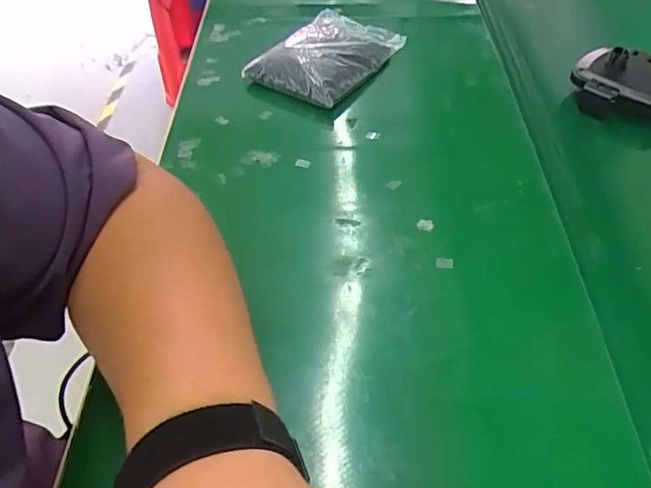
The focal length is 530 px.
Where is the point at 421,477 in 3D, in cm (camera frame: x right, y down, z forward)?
(5.5, 13.2, 30.5)

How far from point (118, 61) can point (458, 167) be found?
156.4cm

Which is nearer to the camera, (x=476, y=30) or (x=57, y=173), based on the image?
(x=57, y=173)

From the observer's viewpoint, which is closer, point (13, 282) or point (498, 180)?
point (13, 282)

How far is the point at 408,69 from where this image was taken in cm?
57.4

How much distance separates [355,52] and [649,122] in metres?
0.295

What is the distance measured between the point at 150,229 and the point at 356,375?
6.10 inches

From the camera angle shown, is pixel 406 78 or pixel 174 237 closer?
pixel 174 237

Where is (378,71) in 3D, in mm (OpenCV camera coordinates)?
(55, -181, 551)

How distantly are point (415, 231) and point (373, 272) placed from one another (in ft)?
0.172

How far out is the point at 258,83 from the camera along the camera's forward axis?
54.5cm

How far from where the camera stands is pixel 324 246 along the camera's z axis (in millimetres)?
419

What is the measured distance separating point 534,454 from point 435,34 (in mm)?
481

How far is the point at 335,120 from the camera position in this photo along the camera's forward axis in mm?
516

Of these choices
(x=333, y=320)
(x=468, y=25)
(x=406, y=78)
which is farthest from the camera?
(x=468, y=25)

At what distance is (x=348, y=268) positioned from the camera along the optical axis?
39.9 cm

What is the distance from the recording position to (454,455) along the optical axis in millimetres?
310

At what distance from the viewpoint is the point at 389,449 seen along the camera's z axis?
1.033 feet

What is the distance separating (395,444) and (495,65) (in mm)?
408

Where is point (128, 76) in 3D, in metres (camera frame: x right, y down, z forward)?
(-0.632, -0.542, 1.749)

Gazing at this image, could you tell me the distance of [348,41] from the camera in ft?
1.816

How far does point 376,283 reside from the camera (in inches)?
15.33

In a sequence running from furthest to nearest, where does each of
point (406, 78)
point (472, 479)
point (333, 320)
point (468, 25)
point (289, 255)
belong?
point (468, 25) → point (406, 78) → point (289, 255) → point (333, 320) → point (472, 479)
